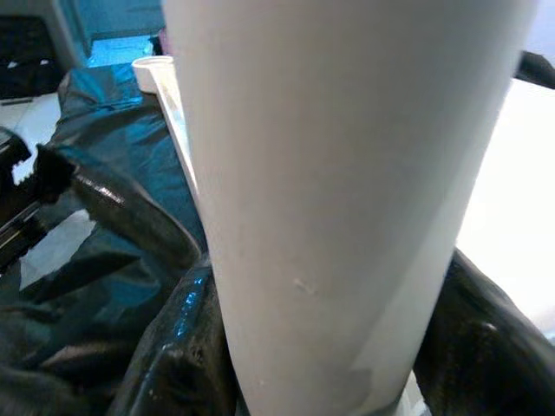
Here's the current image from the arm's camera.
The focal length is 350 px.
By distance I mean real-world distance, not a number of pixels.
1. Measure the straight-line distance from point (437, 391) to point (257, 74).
around 2.4 inches
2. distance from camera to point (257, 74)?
around 2.0 inches
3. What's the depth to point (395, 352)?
around 2.4 inches
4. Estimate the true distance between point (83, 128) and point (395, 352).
around 16.5 inches
